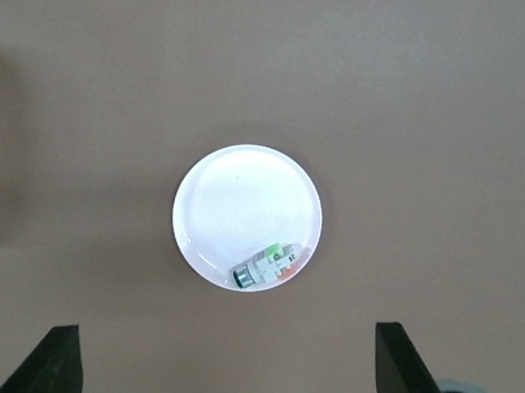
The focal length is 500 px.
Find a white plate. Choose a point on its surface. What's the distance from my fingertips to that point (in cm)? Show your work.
Where the fingertips would meet: at (227, 334), depth ≈ 16.4 cm
White plate: at (245, 200), depth ≈ 63.0 cm
Ahead = object depth - fingertip depth = 63.0 - 16.4 = 46.6 cm
Right of the fingertips ≈ -0.8 cm
Down from the fingertips ≈ 0.2 cm
Total distance = √(ahead² + right² + down²) = √(46.6² + (-0.8)² + 0.2²) = 46.6 cm
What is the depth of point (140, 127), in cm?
62.7
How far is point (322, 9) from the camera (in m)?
0.610
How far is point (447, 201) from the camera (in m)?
0.629
